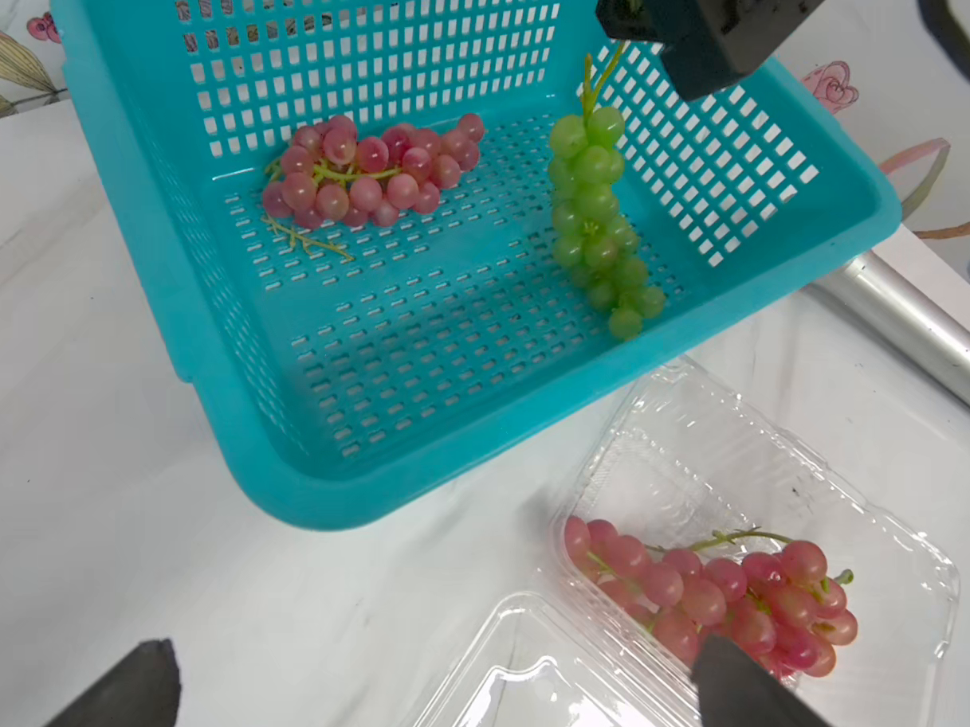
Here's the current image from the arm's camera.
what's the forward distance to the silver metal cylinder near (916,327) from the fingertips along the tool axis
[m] 0.266
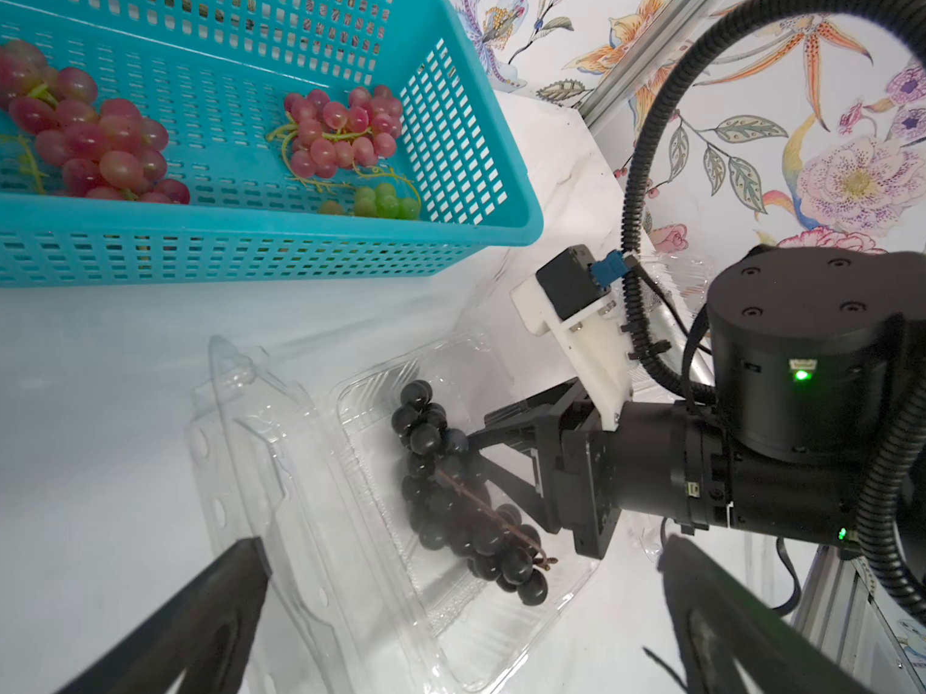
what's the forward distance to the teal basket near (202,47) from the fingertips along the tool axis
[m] 0.317
